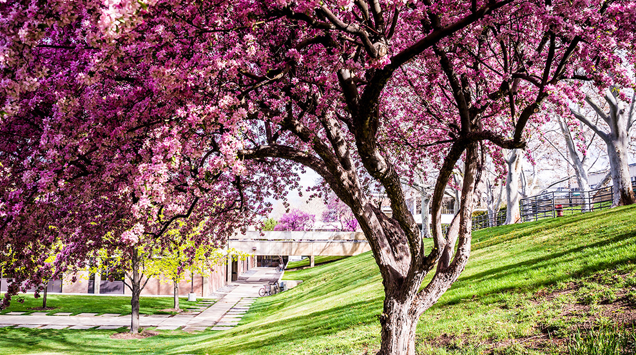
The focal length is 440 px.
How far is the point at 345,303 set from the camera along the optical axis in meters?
14.9

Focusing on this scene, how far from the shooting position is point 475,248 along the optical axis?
17870 mm

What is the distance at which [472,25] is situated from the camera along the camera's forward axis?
5.99 meters

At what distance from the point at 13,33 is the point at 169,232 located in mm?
8567

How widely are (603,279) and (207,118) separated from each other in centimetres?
744

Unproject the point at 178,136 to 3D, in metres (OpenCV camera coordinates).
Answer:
(-1.39, -0.41, 4.31)

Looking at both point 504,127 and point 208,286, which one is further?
point 208,286

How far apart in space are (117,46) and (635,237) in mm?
10909

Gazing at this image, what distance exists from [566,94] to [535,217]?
2333cm

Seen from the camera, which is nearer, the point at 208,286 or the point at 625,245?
the point at 625,245

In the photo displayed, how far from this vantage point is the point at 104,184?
5.10 m

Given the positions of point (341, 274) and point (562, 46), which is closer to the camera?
point (562, 46)

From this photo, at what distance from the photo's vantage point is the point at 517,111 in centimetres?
809

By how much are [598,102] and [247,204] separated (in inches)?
875

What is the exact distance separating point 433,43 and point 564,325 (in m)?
4.58

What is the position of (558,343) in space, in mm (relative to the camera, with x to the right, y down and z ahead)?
(3246, 2238, 6003)

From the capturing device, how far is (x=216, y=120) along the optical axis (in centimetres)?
443

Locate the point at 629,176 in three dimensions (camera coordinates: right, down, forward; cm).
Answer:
(1371, -4, 1991)

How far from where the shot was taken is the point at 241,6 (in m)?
4.64

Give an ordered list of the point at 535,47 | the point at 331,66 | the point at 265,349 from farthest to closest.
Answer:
the point at 265,349
the point at 535,47
the point at 331,66

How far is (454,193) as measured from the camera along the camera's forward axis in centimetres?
3226

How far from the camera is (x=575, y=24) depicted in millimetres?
4778

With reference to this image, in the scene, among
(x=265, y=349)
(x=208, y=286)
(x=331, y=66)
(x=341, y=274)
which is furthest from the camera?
(x=208, y=286)
